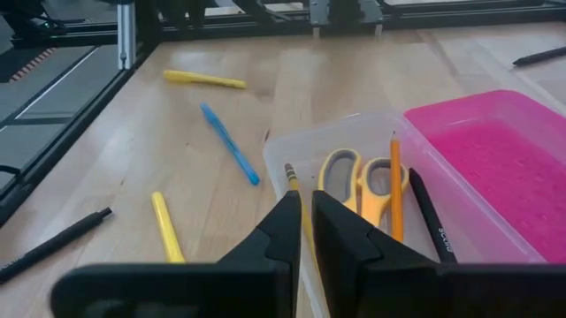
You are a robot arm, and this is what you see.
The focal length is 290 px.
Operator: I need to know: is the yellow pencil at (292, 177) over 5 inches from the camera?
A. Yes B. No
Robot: A.
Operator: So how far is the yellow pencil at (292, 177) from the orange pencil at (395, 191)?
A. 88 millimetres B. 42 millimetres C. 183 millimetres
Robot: A.
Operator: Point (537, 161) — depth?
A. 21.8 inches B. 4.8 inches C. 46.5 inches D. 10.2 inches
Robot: D.
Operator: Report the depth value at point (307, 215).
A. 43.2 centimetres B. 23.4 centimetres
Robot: B.
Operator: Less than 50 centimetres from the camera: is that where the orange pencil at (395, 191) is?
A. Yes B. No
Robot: A.
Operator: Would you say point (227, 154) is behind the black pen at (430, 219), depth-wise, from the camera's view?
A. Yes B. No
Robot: A.
